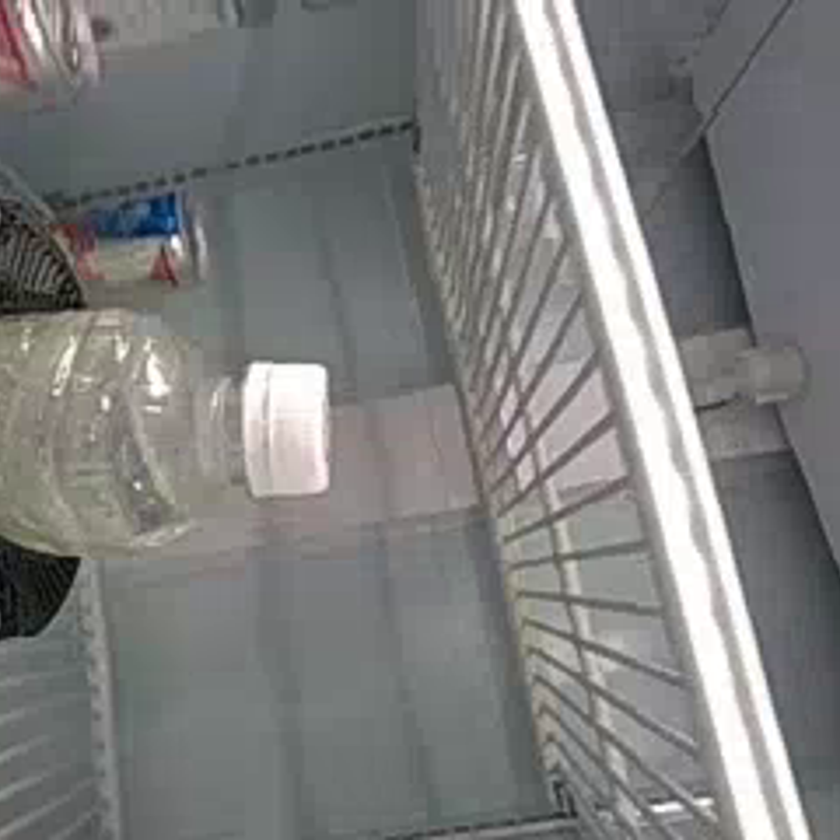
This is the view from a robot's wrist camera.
object width the white cap seen at x=285, y=390: 0.7 inches
the white-capped bottle seen at x=50, y=428 distance from viewpoint: 5.5 inches
the white cap seen at x=285, y=390 length estimate: 1.1 inches
